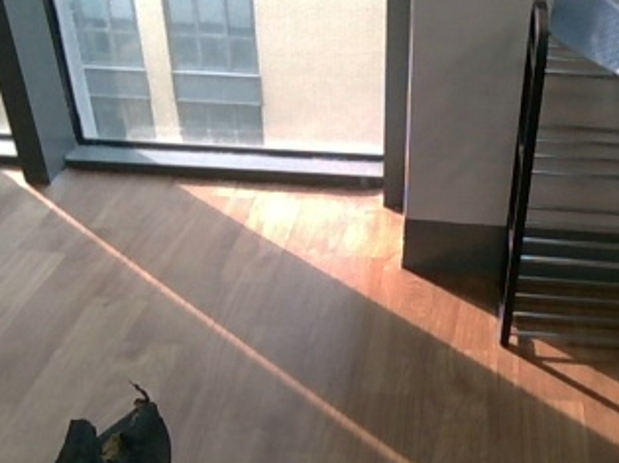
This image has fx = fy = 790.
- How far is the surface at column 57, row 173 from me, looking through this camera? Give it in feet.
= 6.3
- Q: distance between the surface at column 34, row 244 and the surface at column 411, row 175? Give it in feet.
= 2.5
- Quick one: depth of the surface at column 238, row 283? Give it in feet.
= 4.8
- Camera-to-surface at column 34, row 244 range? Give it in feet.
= 5.3
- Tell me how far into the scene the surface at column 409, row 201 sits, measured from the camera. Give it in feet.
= 4.5
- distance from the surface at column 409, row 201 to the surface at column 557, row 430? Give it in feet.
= 1.6
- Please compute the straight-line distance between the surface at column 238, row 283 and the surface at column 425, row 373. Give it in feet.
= 1.4
